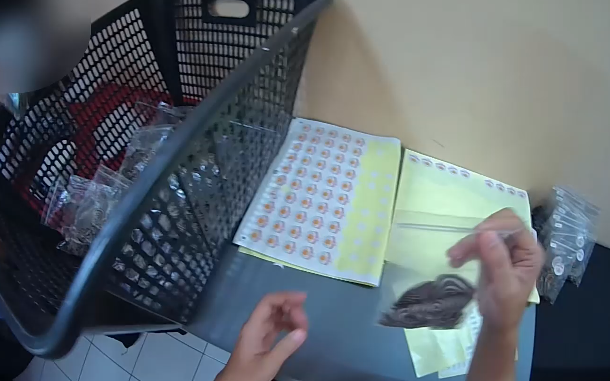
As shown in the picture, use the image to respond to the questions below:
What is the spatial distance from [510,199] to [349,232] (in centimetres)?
39.0

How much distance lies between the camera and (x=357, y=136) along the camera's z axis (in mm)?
625

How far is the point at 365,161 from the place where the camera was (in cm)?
58.2

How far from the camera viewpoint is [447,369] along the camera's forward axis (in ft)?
1.154

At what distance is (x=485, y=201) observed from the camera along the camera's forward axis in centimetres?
53.5

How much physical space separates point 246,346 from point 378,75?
1.563 feet

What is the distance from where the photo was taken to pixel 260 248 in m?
0.474

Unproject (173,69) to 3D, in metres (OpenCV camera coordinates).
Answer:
(-0.318, -0.282, 0.596)

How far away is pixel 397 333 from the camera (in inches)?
15.88

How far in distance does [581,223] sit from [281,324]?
709 mm

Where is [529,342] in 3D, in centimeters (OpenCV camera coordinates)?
(40.7, 28.9, 36.3)

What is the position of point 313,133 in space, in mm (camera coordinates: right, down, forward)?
(17, -124, 623)

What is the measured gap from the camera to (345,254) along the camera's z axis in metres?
0.468

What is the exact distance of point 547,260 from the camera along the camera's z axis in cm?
46.7

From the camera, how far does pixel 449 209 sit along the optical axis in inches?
20.38
